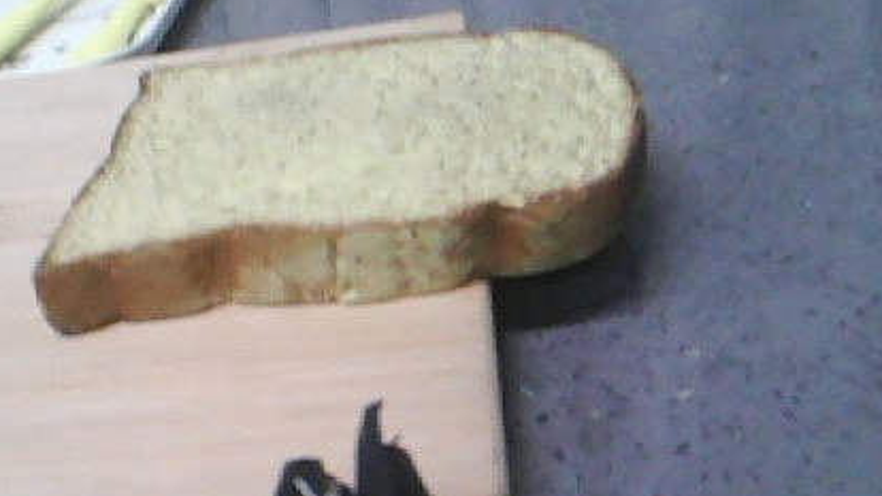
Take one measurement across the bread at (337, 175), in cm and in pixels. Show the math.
Physical span ~ 14.1 cm
Edge pixels: (71, 207), (642, 140)
Span in the image = sqrt((642 - 71)**2 + (207 - 140)**2) = 575 px
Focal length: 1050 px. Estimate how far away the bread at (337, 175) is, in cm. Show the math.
Distance = focal length * physical span / span in the image = 1050 * 14.1 / 575 = 25.7 cm
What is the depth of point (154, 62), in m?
0.396
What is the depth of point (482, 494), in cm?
18.4
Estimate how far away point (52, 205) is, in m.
0.310
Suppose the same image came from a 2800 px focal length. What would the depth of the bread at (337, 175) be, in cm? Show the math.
Distance = focal length * physical span / span in the image = 2800 * 14.1 / 575 = 68.7 cm
